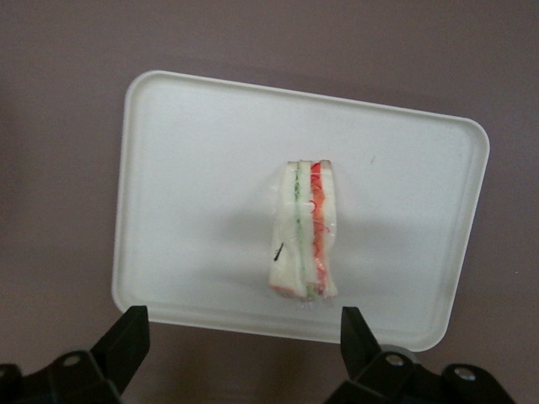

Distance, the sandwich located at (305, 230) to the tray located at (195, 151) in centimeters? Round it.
14
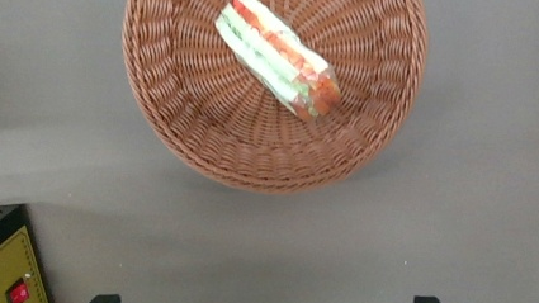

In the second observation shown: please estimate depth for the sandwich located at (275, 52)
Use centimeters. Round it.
43
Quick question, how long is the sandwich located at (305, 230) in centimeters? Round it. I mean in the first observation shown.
14
